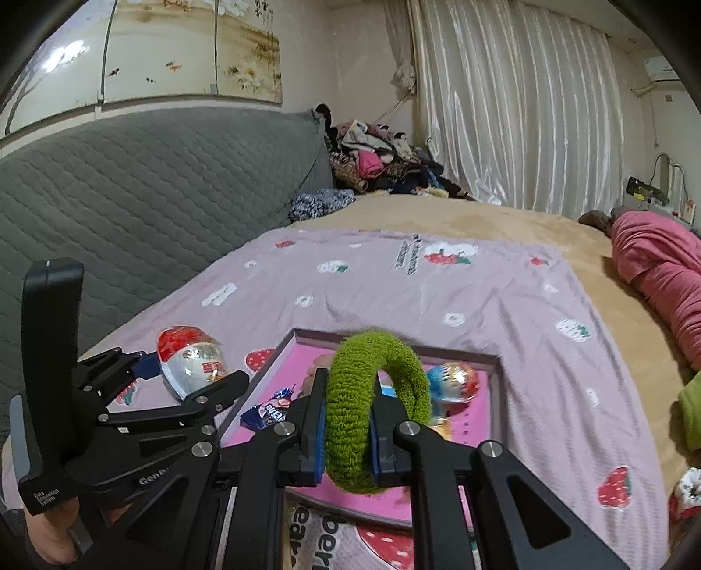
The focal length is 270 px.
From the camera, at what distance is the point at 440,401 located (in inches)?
10.90

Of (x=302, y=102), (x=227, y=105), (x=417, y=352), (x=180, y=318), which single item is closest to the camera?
(x=417, y=352)

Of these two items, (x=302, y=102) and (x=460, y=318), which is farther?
(x=302, y=102)

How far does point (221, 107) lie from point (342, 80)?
1.807 m

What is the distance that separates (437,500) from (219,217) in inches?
38.25

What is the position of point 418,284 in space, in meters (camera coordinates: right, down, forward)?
(0.140, -0.043, 0.526)

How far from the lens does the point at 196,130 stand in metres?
0.680

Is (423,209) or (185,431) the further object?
(423,209)

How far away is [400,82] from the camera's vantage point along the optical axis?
1.813 metres

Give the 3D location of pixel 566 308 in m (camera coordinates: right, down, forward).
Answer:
(0.436, 0.003, 0.408)

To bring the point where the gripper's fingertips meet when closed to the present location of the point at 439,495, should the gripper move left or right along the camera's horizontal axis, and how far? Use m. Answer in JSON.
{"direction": "right", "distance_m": 0.020}

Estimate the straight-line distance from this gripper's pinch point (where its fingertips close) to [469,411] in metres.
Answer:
0.226

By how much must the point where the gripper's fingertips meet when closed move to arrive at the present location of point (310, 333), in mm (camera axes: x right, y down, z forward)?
(-58, 4, 274)

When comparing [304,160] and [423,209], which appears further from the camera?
[304,160]

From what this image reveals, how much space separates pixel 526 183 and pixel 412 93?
1.323 meters

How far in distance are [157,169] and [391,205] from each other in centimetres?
102.5

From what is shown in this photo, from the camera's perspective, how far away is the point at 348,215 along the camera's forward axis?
3.676 feet

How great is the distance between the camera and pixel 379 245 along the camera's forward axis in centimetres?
71.8

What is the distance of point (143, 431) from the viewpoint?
0.099 m

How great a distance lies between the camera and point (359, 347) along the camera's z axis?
0.110 m

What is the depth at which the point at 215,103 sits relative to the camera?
894 millimetres

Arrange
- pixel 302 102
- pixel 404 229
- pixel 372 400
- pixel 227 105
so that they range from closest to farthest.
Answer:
pixel 372 400 < pixel 404 229 < pixel 227 105 < pixel 302 102

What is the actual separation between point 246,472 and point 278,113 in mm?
1652

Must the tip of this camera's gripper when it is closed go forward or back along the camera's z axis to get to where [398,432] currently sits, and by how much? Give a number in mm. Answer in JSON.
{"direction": "back", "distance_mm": 55}

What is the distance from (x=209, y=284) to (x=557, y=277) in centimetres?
85.3

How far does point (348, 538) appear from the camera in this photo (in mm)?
179

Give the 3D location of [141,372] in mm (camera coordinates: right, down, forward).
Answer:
(-158, 51, 157)
